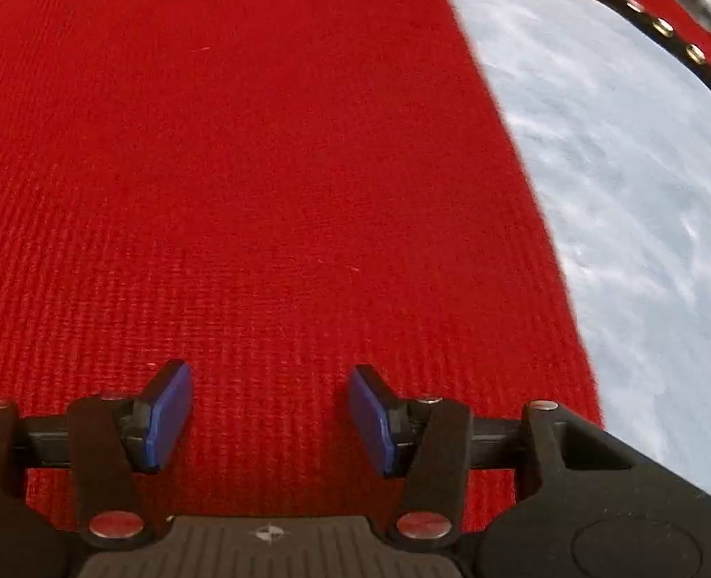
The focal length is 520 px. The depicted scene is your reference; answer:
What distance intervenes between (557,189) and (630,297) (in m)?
0.07

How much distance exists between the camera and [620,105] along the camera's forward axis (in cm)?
31.9

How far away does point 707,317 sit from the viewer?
25.3 centimetres

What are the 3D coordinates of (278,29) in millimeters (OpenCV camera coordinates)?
(-38, -138, 252)

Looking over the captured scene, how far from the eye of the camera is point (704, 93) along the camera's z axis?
1.167 feet

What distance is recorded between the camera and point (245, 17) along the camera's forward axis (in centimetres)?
25.1

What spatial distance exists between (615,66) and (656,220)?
144 mm

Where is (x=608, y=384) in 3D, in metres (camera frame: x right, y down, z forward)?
(0.121, 0.046, 0.224)

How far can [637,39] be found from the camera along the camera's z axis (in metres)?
0.37

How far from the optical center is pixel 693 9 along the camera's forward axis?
0.43 m

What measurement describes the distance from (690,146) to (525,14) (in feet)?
0.53

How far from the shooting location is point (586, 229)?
0.26m

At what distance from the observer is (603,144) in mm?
295

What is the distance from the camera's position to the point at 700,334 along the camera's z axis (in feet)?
0.81

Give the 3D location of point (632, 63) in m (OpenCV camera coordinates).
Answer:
(0.230, -0.172, 0.349)
